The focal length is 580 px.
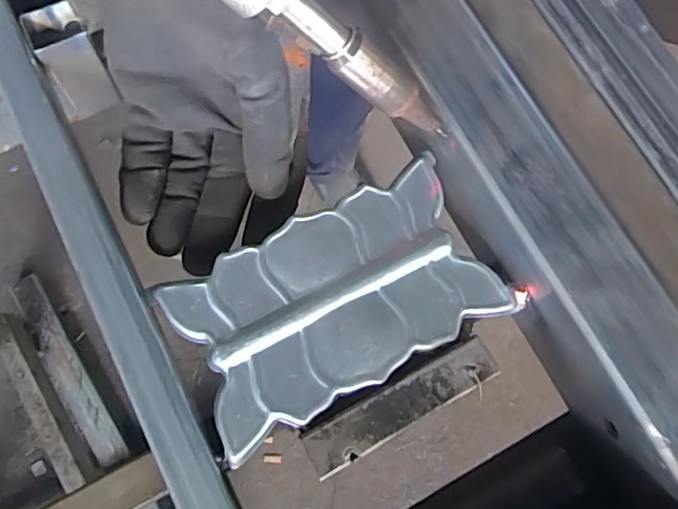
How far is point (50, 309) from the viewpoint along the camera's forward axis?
104.0 centimetres

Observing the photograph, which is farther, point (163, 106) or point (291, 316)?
point (163, 106)

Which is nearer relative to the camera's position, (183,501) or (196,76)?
(183,501)

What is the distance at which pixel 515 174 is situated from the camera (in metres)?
0.236

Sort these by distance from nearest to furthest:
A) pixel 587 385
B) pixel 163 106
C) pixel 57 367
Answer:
pixel 587 385 < pixel 163 106 < pixel 57 367

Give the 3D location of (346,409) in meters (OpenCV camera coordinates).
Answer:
(0.003, 0.061, 0.228)

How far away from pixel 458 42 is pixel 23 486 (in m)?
1.078

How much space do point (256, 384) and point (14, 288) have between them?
39.76 inches

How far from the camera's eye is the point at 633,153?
0.869ft

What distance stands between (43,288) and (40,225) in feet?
0.437

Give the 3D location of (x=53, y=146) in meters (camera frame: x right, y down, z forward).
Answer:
(-0.125, -0.048, 0.255)

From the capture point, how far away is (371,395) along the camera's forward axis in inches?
9.03

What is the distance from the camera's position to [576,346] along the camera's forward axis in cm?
23.2

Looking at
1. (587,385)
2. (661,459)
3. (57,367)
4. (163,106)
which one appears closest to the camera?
(661,459)

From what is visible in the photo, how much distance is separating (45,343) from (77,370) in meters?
0.073

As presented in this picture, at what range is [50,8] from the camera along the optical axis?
28.0cm

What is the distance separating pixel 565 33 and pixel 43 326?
3.304 feet

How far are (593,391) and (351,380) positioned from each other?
10.0 centimetres

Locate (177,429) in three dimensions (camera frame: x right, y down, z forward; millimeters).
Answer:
(-62, 67, 223)

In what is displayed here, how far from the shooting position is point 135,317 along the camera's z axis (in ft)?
0.774

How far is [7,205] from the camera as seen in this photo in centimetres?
112.8

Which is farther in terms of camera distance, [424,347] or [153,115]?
[153,115]

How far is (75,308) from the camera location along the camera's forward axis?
109.3 centimetres
